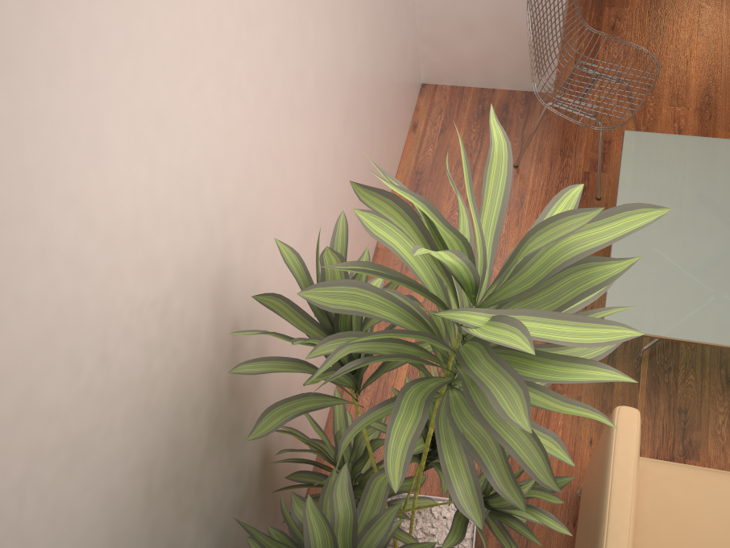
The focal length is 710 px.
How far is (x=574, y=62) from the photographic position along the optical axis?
4.00 metres

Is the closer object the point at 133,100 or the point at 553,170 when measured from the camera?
the point at 133,100

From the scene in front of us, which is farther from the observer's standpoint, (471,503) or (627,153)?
(627,153)

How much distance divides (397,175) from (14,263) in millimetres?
2742

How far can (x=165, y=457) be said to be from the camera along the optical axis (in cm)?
166

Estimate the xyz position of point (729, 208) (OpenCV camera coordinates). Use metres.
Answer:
(1.36, -0.24, 2.69)

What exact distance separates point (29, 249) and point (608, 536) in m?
1.59

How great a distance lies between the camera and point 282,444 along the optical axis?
8.17ft

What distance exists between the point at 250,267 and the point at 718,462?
6.52 ft

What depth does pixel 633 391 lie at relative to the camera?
9.57ft

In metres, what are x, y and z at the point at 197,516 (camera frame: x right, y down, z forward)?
(-0.45, 0.65, 1.87)

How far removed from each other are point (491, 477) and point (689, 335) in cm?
144

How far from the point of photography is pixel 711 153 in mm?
2838

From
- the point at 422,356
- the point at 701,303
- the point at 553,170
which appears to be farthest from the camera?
the point at 553,170

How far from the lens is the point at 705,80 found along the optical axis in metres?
3.80

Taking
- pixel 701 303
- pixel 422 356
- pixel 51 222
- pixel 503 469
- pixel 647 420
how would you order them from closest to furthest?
1. pixel 51 222
2. pixel 503 469
3. pixel 422 356
4. pixel 701 303
5. pixel 647 420

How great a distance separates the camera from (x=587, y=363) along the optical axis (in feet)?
3.76

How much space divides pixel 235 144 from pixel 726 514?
1.88m

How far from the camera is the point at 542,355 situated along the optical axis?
119 cm

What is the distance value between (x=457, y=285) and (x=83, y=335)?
0.72m

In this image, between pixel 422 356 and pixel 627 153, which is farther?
pixel 627 153

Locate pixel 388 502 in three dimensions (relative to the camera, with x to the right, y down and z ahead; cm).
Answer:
(8, 78, 237)

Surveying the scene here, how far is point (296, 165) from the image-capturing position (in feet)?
7.52
